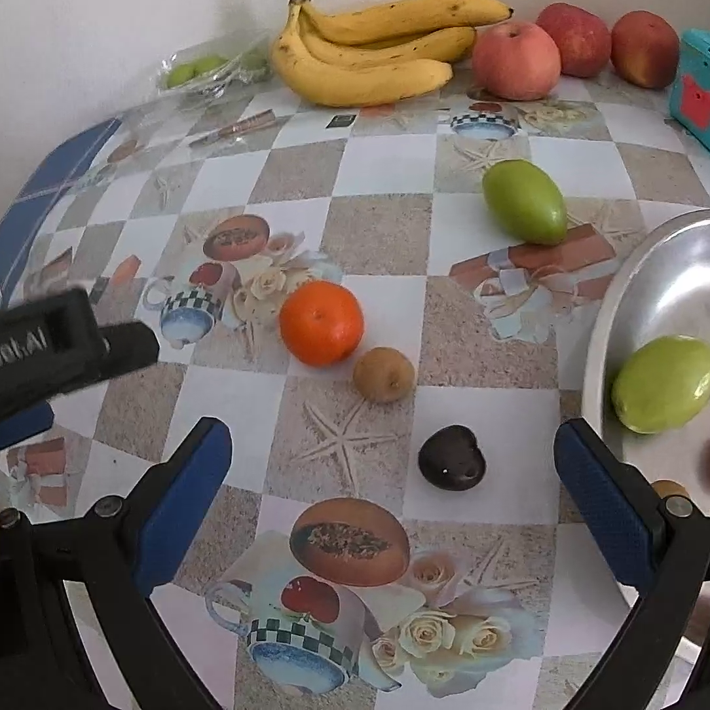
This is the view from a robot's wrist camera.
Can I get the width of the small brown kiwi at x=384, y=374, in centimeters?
2.8 cm

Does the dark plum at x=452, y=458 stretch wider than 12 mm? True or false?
True

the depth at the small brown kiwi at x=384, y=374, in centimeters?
17.1 cm

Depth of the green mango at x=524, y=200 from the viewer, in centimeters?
19.4 cm

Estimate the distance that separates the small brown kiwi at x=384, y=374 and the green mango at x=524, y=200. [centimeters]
11.4 cm

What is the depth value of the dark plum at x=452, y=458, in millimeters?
148 mm

